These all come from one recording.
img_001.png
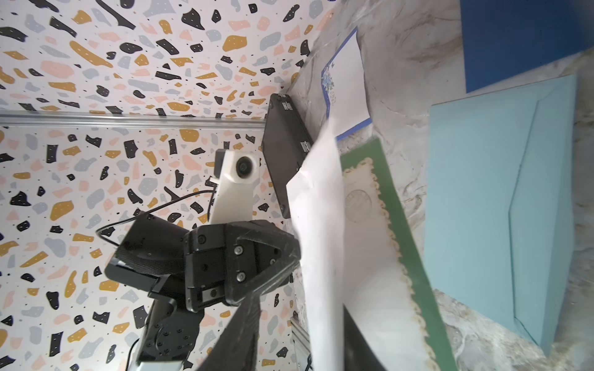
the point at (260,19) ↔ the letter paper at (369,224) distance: 18.8 in
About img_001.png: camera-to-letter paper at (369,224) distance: 4.9 in
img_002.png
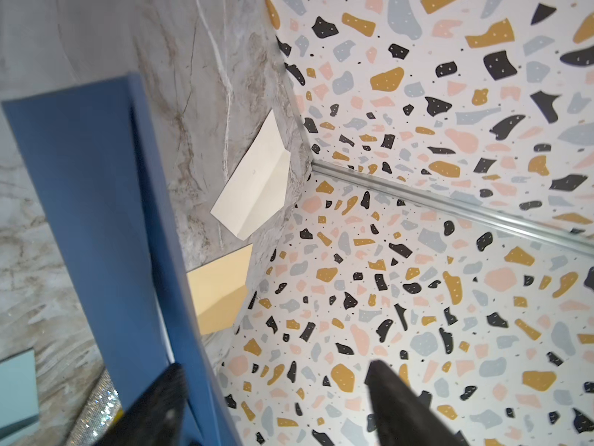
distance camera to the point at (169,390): 2.9 in
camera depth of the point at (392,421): 2.9 in
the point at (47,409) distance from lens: 10.6 in
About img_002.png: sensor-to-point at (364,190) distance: 30.0 in
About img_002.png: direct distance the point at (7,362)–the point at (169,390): 11.7 in
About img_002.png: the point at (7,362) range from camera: 8.6 in
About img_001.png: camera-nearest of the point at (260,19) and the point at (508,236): the point at (508,236)
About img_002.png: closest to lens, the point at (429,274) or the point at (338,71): the point at (338,71)
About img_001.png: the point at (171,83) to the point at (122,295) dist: 23.9 in
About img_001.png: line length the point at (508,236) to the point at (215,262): 11.1 in
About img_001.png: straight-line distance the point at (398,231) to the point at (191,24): 20.3 in
